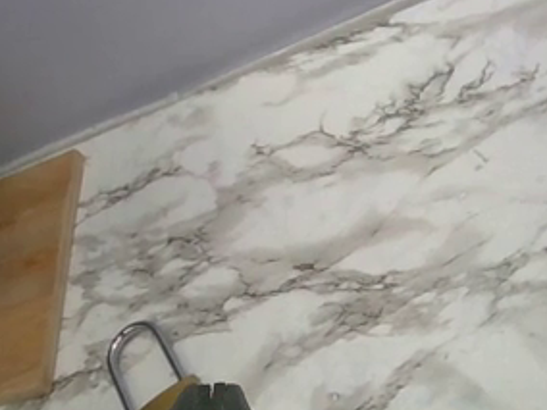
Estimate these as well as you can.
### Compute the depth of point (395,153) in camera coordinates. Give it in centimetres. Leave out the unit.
50.3

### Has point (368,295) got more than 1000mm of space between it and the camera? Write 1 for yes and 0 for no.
0

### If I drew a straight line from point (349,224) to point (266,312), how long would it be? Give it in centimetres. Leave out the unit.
7.7

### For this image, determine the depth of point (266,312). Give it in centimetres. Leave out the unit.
47.2

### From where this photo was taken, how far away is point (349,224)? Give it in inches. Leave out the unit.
19.1

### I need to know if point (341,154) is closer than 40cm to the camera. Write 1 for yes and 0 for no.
0

